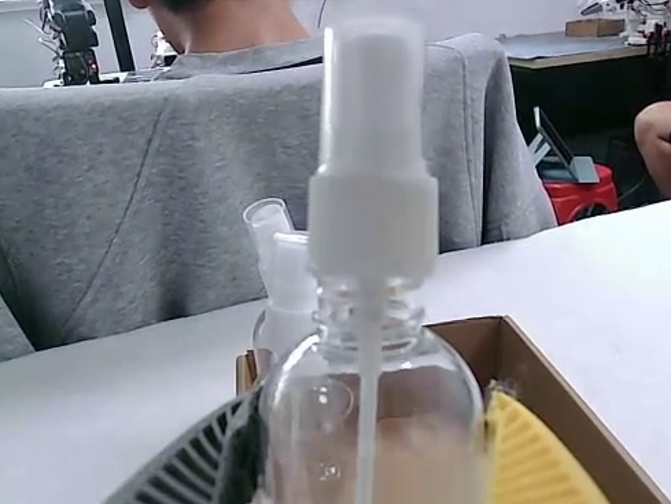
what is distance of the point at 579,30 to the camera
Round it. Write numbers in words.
two hundred ten centimetres

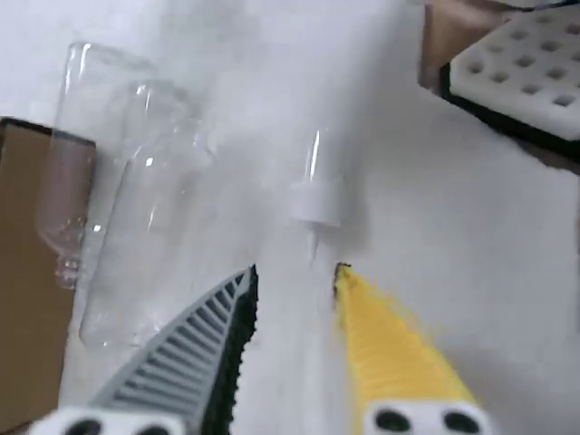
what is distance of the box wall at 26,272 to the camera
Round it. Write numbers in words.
nineteen centimetres

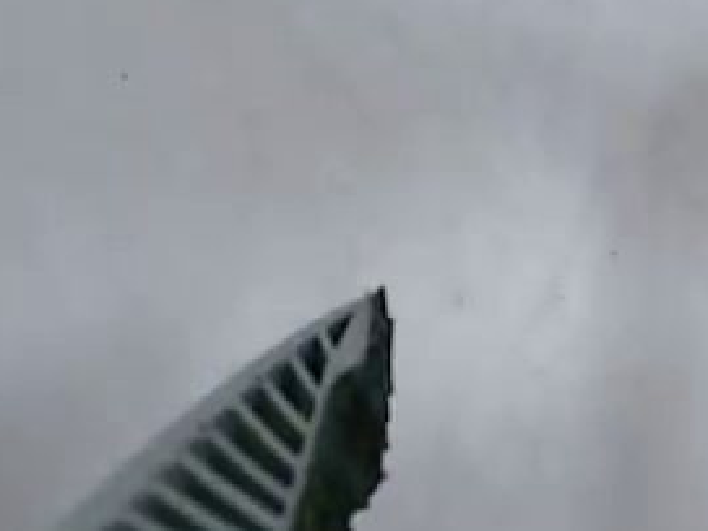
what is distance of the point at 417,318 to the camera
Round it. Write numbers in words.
sixteen centimetres

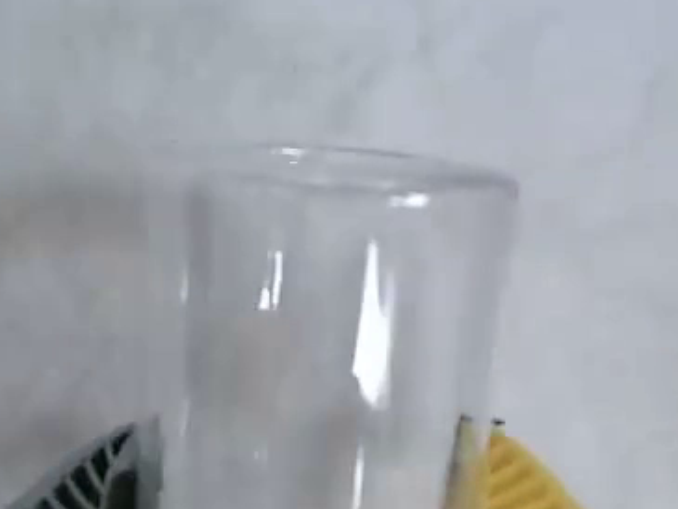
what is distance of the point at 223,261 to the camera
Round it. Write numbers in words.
fourteen centimetres

